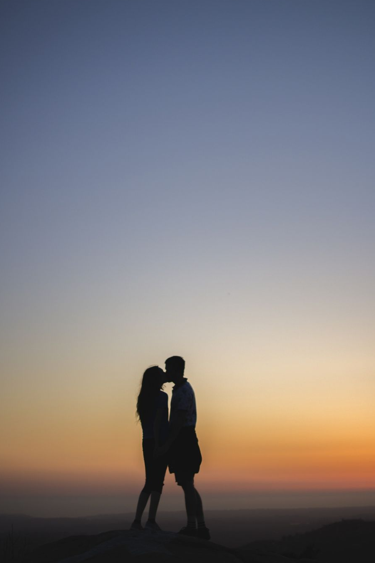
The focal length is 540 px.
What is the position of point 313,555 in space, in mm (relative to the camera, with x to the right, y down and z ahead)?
(2208, 4833, 9491)

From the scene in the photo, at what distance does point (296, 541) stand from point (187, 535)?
50.2ft

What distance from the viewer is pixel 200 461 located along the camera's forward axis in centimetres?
816

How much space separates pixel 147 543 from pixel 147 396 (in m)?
2.37

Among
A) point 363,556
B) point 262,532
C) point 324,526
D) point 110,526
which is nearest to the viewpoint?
point 363,556

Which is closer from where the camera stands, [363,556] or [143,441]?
[143,441]

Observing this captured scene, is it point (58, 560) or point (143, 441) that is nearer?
point (58, 560)

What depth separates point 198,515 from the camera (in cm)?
792

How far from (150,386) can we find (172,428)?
792 mm

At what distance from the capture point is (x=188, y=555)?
6.26 m

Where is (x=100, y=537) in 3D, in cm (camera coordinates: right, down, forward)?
(-117, 345, 721)

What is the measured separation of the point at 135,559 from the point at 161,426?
2506 millimetres

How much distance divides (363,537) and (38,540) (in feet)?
36.9

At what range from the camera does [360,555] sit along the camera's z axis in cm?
1568

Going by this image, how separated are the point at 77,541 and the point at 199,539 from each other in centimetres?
175

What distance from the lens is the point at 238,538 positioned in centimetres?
4908

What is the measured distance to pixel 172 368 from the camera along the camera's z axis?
8211 mm

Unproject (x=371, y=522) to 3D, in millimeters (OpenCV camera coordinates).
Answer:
(6939, 9131, 20379)

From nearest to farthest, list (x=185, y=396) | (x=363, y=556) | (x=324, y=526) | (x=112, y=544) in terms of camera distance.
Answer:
(x=112, y=544) → (x=185, y=396) → (x=363, y=556) → (x=324, y=526)

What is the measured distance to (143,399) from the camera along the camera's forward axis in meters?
8.52

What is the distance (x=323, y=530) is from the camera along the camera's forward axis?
22074 mm

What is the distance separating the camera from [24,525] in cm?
7090

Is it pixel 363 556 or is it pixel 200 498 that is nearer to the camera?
pixel 200 498
